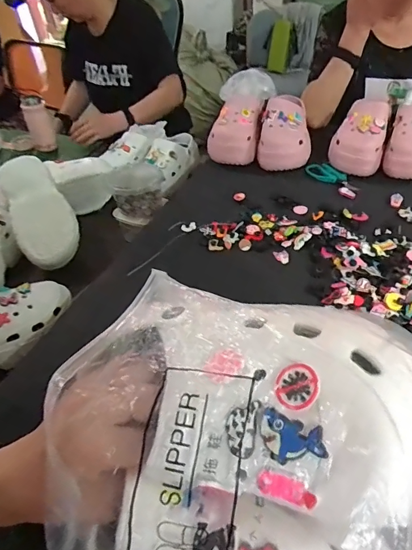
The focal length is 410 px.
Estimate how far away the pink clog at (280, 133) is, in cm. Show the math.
Opposite edges: (283, 94), (283, 171)
True span ~ 17.4 cm
Apparent span = 171 - 94 = 77 px
Distance from the camera = focal length * true span / apparent span = 410 * 17.4 / 77 = 92.6 cm
